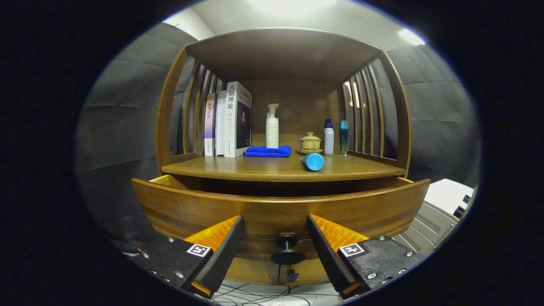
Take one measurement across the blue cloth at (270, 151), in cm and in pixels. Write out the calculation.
Physical size ≈ 13.1 cm
Edges: (246, 151), (290, 151)
Size in the image = 290 - 246 = 44 px
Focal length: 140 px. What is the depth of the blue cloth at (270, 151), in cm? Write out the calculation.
Distance from the camera = focal length × physical size / size in the image = 140 × 13.1 / 44 = 41.7 cm
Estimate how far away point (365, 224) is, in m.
0.136
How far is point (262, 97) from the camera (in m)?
0.518
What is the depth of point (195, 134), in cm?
35.3
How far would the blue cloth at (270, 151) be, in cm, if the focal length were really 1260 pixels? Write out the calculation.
Distance from the camera = focal length × physical size / size in the image = 1260 × 13.1 / 44 = 375.1 cm
